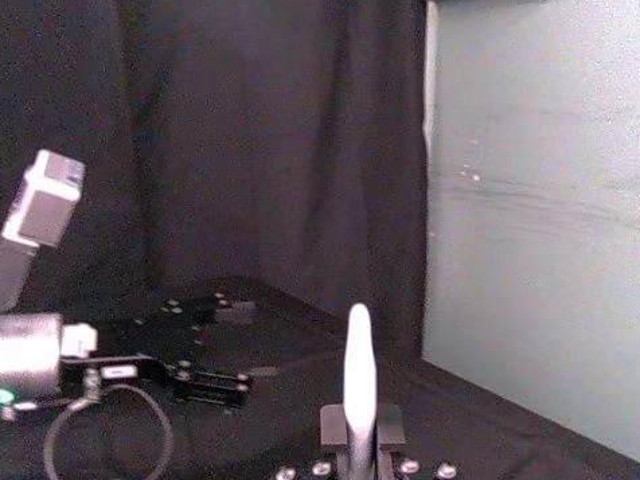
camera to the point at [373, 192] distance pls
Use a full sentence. By my estimate, the point at [373, 192] is 968 millimetres from the camera.
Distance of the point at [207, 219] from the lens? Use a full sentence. The camera sees the point at [207, 219] at a depth of 910 millimetres.
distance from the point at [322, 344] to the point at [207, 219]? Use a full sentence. The distance separating the point at [322, 344] and the point at [207, 219] is roughly 346 millimetres.
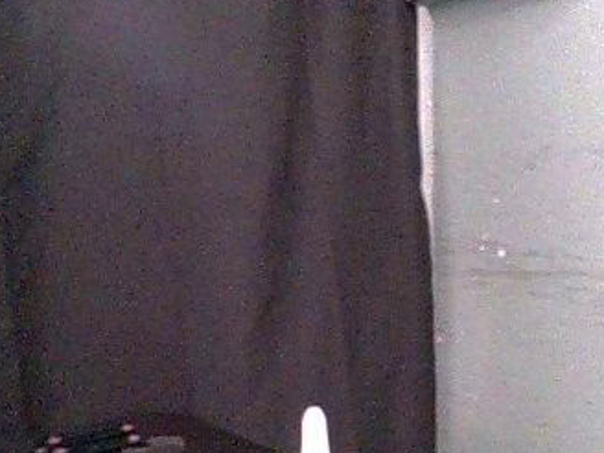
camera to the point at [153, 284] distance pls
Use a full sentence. By my estimate, the point at [153, 284] is 850 millimetres from the camera.
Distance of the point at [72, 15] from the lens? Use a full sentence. The camera sees the point at [72, 15] at a depth of 771 millimetres.
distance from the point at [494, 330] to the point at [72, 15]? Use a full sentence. The distance separating the point at [494, 330] and the point at [72, 15] is roughly 593 millimetres.
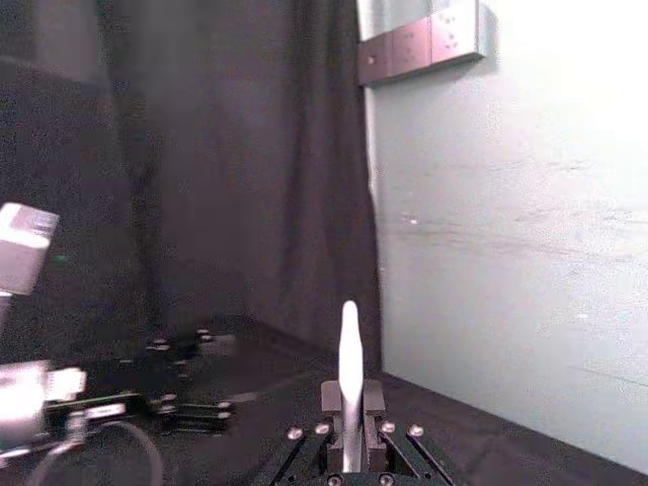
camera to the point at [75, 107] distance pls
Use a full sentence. By my estimate, the point at [75, 107] is 654 millimetres from the camera.
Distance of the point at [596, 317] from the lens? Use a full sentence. The camera sees the point at [596, 317] at a depth of 635 millimetres.
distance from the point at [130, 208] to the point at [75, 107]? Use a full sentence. The distance separating the point at [130, 208] and the point at [75, 107] is roughly 186 millimetres.
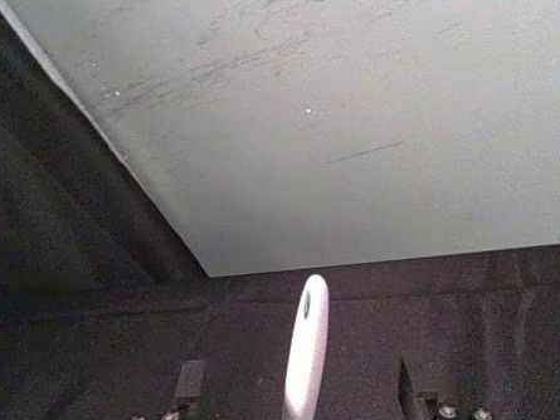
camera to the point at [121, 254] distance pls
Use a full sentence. By my estimate, the point at [121, 254] is 1015 millimetres from the camera.
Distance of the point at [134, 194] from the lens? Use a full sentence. The camera sees the point at [134, 194] at a depth of 961 millimetres.
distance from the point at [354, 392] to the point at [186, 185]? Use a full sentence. The distance separating the point at [354, 392] and the point at [186, 185] is roughly 671 millimetres.
